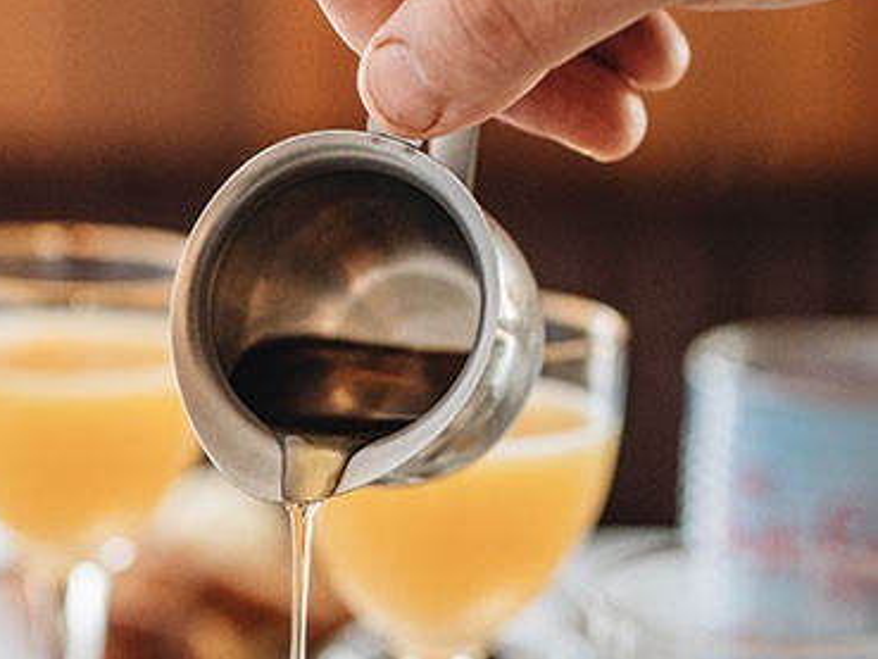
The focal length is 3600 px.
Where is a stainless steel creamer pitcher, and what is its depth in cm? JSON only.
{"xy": [353, 315], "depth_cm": 74.5}
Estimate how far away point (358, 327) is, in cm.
74.6
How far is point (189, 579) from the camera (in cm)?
110.5
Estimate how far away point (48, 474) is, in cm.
98.6
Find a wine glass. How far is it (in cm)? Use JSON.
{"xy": [469, 603], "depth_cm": 92.2}
